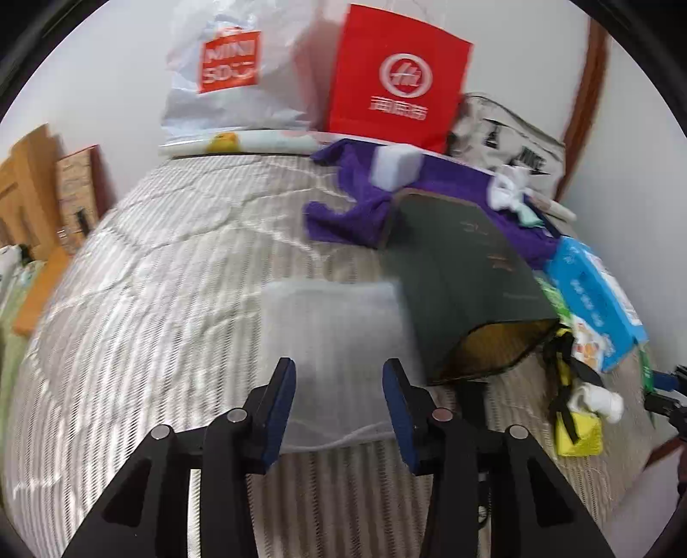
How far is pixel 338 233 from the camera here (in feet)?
0.687

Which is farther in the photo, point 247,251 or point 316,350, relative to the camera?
point 247,251

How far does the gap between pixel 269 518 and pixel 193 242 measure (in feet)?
0.660

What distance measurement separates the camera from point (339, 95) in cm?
33.8

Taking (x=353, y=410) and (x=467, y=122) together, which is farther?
(x=467, y=122)

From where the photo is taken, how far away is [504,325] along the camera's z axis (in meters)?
0.101

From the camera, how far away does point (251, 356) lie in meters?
0.138

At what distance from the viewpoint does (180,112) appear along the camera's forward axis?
264 millimetres

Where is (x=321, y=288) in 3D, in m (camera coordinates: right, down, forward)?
(-0.012, -0.006, 0.181)

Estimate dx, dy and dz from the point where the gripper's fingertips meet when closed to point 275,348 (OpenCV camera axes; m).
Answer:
(-0.035, -0.007, 0.013)

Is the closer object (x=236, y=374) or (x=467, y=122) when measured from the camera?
(x=236, y=374)

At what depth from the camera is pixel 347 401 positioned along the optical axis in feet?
0.427

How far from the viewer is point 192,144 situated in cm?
29.1

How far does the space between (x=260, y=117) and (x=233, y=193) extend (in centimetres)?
15.0

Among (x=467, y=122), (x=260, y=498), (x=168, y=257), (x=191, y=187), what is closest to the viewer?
(x=260, y=498)

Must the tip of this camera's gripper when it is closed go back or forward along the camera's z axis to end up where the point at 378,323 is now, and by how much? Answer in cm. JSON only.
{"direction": "forward", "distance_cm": 3.8}

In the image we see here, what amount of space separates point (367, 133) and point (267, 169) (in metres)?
0.207

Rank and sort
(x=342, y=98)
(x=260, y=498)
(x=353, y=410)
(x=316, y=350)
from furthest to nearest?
(x=342, y=98), (x=316, y=350), (x=353, y=410), (x=260, y=498)

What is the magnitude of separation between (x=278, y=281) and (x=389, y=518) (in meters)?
0.159

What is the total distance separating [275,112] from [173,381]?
36.0 centimetres

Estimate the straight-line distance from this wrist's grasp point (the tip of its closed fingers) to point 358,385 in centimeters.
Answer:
1.8

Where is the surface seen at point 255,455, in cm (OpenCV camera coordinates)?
(-2.4, 4.5, 6.4)

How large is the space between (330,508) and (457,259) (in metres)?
0.136

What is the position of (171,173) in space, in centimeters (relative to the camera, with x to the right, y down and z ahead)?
(-22.5, -16.8, 27.3)

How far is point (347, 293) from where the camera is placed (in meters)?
0.181

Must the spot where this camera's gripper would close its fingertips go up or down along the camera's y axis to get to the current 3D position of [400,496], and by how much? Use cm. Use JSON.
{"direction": "down", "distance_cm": 6.2}

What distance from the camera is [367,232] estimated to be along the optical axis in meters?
0.202
